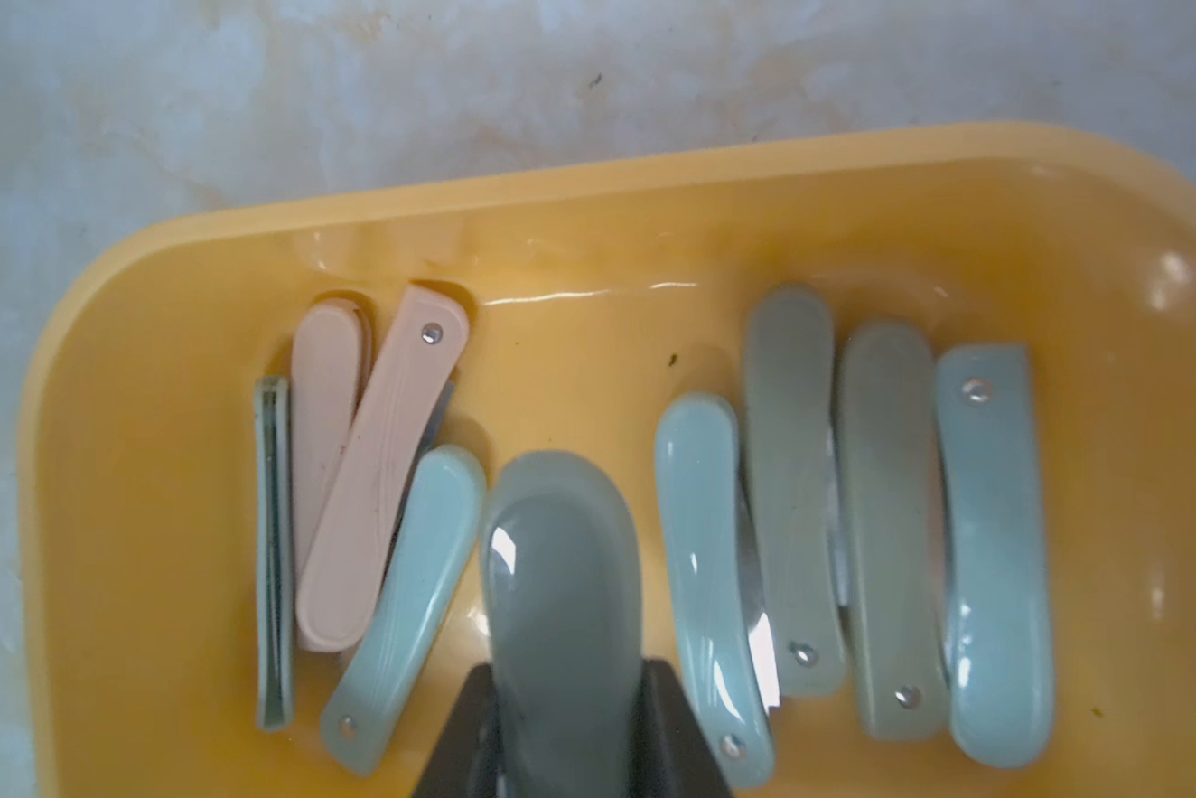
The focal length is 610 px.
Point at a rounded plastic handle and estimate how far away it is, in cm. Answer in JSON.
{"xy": [445, 497], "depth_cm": 16.7}
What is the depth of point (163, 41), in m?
0.203
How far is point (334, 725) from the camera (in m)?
0.173
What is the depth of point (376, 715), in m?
0.170
